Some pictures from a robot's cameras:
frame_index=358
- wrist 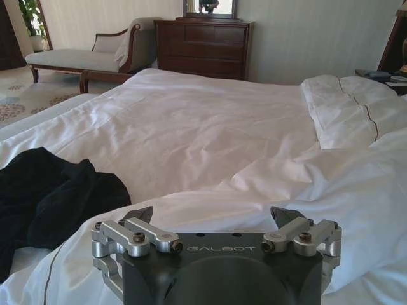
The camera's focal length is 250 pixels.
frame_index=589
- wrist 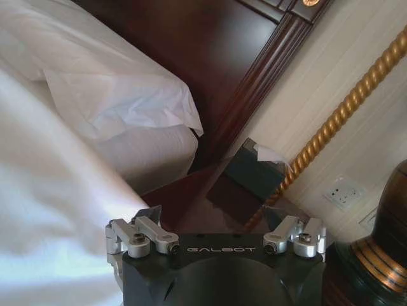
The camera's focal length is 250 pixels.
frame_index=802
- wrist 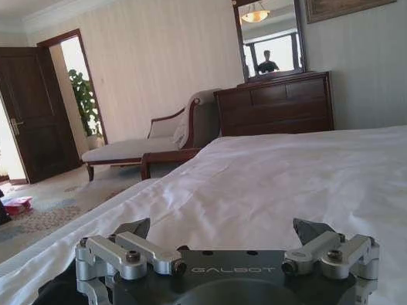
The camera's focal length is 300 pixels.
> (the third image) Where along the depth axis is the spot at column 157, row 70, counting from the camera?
about 157.7 inches
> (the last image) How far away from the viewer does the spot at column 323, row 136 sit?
about 52.9 inches
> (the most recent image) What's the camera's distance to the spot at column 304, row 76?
about 110.8 inches
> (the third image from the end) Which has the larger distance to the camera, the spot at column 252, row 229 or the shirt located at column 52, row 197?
the shirt located at column 52, row 197
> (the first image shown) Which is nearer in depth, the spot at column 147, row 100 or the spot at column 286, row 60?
the spot at column 147, row 100
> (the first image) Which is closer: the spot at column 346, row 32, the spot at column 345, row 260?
the spot at column 345, row 260
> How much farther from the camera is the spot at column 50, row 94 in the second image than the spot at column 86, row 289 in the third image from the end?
9.6 inches
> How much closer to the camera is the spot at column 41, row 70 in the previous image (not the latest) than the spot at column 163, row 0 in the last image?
126.2 inches
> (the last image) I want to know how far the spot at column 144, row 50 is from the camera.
about 157.8 inches
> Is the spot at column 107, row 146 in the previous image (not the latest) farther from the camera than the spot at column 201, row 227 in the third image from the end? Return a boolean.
true
